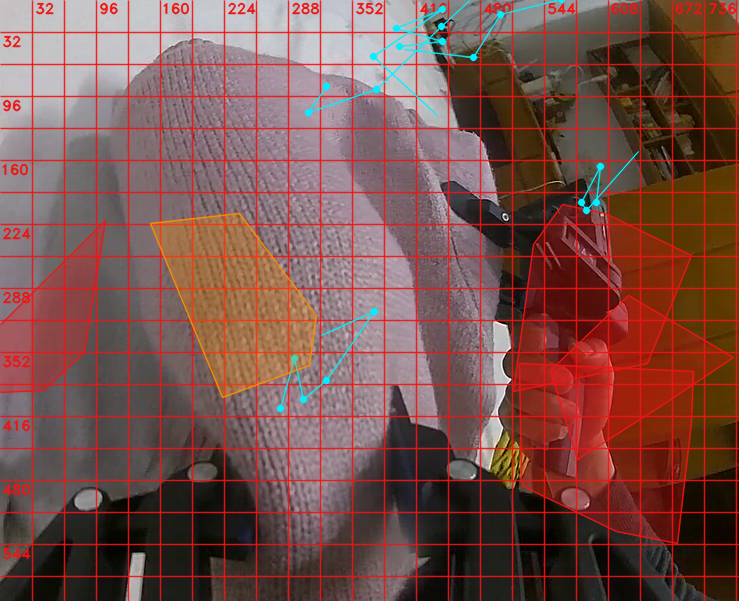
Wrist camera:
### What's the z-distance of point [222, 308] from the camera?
8.3 centimetres.

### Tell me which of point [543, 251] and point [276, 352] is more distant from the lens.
Point [543, 251].

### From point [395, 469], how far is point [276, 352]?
4.2 centimetres.

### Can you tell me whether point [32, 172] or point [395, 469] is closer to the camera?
Point [395, 469].

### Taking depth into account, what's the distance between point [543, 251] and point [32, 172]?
26.5 centimetres.

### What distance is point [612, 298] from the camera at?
20.1 centimetres.

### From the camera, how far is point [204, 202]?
8.8 centimetres.

